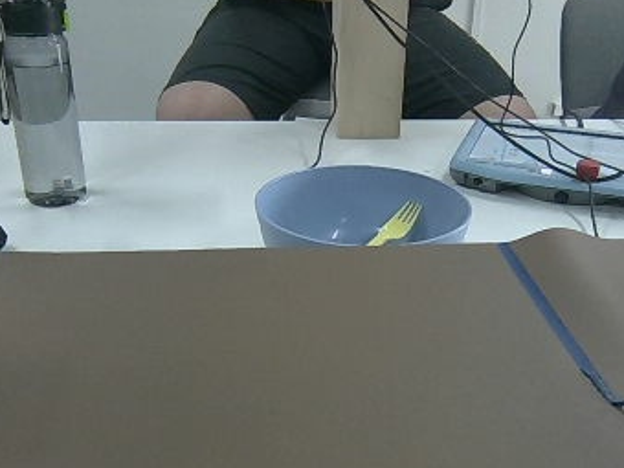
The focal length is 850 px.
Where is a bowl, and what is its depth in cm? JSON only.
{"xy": [325, 204], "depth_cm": 83.9}
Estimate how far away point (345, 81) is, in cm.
119.4
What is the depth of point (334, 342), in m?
0.553
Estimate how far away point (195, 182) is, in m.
1.056
